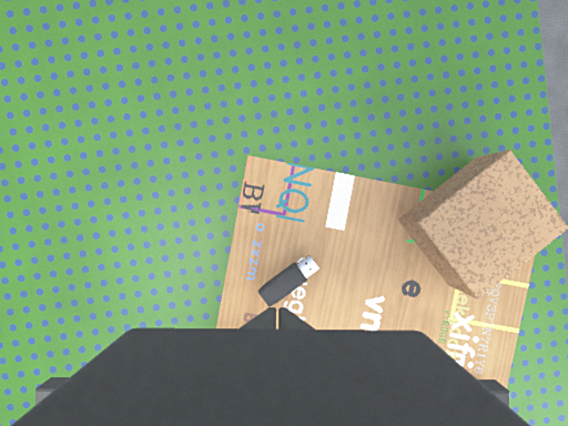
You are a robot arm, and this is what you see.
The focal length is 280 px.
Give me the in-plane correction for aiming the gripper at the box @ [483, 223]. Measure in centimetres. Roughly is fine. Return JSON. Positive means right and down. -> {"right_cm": 13, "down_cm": -5}
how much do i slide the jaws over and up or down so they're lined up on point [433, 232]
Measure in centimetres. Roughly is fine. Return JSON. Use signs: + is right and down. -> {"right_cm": 10, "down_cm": -4}
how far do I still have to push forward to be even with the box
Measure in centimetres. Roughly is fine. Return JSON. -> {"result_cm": 3}
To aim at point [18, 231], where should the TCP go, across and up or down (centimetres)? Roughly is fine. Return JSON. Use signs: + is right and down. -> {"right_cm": -20, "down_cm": -4}
